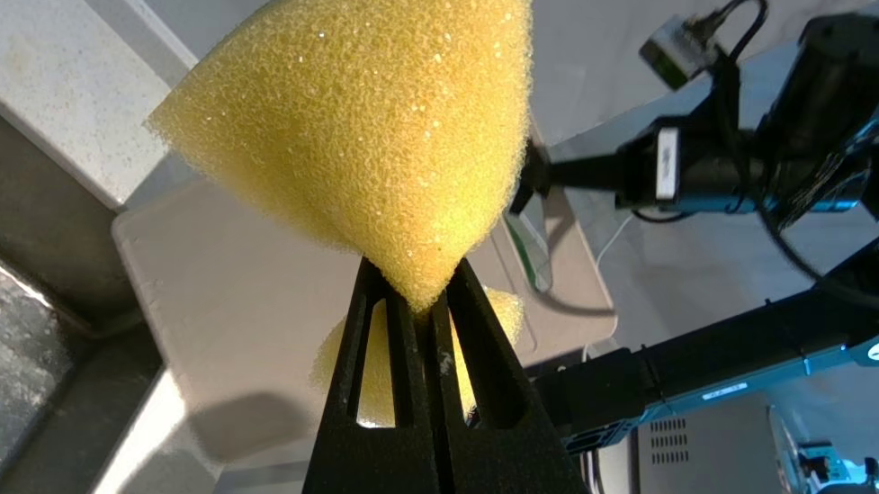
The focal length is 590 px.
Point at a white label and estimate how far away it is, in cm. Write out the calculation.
Position in the image: (670, 135)
Edges: (666, 200), (667, 128)
Size in the image = sqrt((667 - 666)**2 + (200 - 128)**2) = 72 px
Real size ~ 5.0 cm
Depth = focal length * real size / size in the image = 590 * 5.0 / 72 = 41.0 cm
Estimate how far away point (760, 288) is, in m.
1.148
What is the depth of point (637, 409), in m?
0.586
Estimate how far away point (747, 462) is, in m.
1.167
